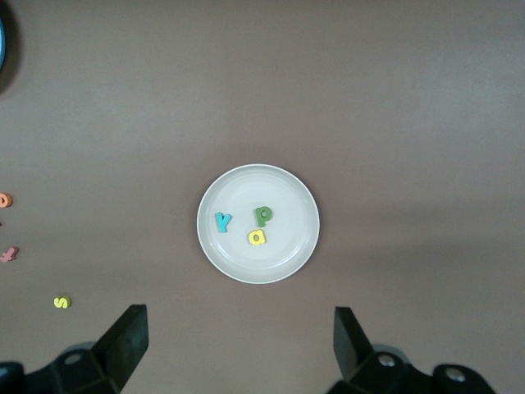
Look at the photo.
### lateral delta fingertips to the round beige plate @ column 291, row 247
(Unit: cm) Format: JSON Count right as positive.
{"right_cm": 5.9}

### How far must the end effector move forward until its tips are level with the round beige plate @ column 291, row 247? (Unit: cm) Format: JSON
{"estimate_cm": 36.3}

